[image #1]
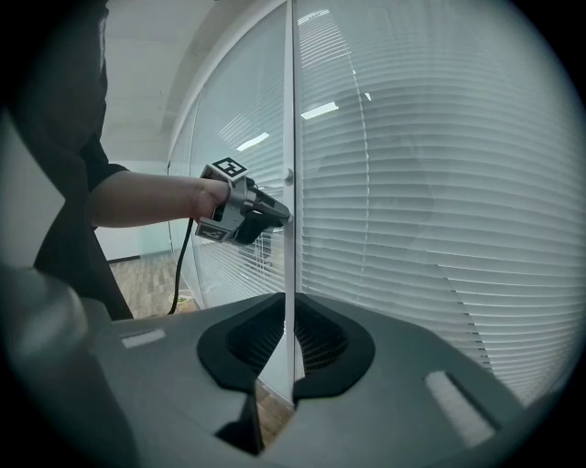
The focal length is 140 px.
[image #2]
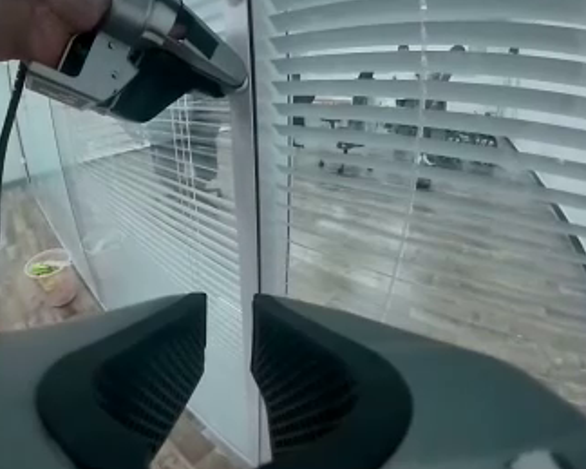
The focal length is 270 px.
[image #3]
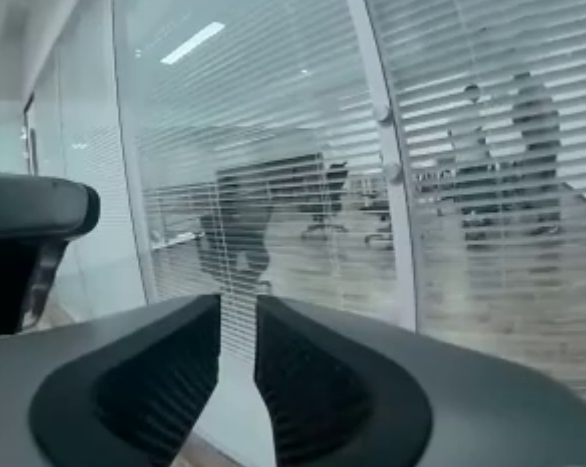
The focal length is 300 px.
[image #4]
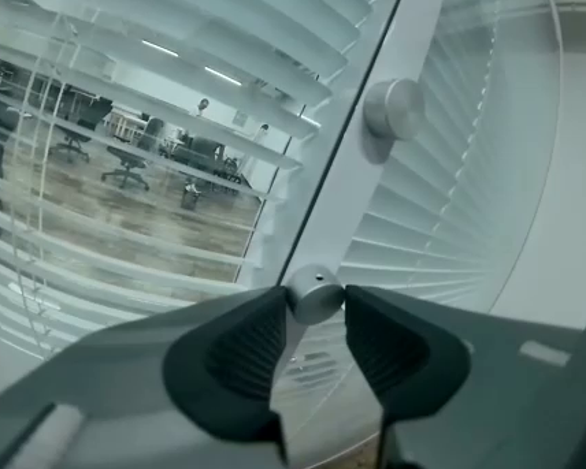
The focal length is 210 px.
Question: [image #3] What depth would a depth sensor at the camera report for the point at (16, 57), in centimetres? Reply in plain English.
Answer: The point at (16, 57) is at a depth of 179.6 cm.

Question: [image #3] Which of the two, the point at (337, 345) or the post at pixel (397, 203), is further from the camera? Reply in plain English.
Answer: Of the point at (337, 345) and the post at pixel (397, 203), the one farther from the camera is the post at pixel (397, 203).

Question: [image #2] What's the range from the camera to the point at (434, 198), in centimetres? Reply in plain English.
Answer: The point at (434, 198) lies at roughly 22.4 cm from the camera.

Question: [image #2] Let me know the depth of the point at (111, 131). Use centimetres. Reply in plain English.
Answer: Seen from the camera, the point at (111, 131) lies at a depth of 43.5 cm.

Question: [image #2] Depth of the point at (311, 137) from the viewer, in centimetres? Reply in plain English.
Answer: The estimated depth of the point at (311, 137) from the camera is 25.4 cm.

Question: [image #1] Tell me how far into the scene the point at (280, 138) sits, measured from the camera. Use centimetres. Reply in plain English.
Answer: The depth at the point at (280, 138) is 31.6 cm.

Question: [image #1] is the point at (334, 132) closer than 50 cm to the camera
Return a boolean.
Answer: True

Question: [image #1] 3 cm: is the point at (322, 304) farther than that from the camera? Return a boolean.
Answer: True

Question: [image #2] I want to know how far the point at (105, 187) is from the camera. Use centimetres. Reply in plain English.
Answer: The image puts the point at (105, 187) at a depth of 54.9 cm.

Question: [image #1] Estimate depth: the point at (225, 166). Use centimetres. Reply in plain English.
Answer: The point at (225, 166) lies at roughly 23.5 cm from the camera.

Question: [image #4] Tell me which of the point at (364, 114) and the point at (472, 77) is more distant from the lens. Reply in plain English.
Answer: Between the point at (364, 114) and the point at (472, 77), the greater distance from the camera belongs to the point at (472, 77).

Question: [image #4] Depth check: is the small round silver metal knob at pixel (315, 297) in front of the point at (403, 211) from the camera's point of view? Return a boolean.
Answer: True

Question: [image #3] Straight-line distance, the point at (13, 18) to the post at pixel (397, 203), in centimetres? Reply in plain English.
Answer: The straight-line distance between the point at (13, 18) and the post at pixel (397, 203) is 326.2 cm.

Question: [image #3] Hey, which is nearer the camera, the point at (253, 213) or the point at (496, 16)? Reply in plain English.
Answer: Of the point at (496, 16) and the point at (253, 213), the one nearer the lens is the point at (496, 16).

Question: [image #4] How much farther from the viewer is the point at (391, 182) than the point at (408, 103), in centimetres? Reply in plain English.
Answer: Behind the point at (408, 103), at a greater camera distance, sits the point at (391, 182), by 5.1 cm.

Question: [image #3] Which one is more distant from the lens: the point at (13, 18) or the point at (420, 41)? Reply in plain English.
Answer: Of the point at (13, 18) and the point at (420, 41), the one with the larger depth is the point at (13, 18).

